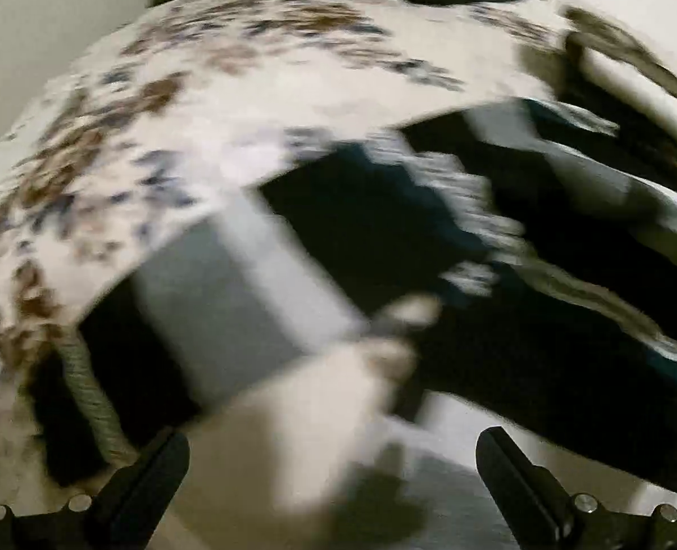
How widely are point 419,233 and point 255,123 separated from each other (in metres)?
0.18

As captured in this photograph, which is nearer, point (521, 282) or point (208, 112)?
point (521, 282)

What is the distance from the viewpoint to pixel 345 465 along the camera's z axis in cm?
15.0

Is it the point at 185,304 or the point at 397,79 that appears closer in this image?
the point at 185,304

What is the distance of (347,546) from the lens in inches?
5.02

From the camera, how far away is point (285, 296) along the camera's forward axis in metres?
0.19

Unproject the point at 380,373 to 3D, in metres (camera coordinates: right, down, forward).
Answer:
(0.022, 0.050, 0.171)

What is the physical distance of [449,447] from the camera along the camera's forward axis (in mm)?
147

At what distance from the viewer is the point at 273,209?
224 millimetres

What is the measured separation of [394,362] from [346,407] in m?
0.04

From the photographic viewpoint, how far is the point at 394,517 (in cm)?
13.4

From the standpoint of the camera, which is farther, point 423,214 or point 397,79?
point 397,79

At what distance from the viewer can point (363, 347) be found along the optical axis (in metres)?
0.18

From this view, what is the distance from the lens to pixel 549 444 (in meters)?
0.14

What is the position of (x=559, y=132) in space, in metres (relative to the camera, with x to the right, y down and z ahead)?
(0.199, -0.139, 0.248)

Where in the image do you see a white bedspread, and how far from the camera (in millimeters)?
(148, 106), 320 millimeters

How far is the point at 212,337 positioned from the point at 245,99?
0.24 meters

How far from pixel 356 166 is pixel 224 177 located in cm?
9.9
